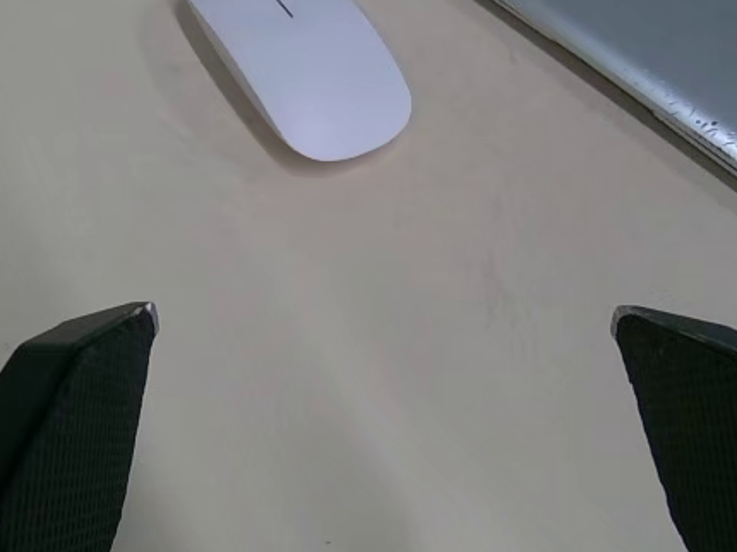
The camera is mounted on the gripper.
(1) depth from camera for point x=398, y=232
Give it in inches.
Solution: Somewhere near 8.9 inches.
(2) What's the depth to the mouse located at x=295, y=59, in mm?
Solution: 239 millimetres from the camera.
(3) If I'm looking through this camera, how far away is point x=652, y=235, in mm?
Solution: The camera is 236 millimetres from point x=652, y=235.
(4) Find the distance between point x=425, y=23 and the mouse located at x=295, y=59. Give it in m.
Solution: 0.077 metres
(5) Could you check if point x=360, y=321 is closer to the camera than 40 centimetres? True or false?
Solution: true
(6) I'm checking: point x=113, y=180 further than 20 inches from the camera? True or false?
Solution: false
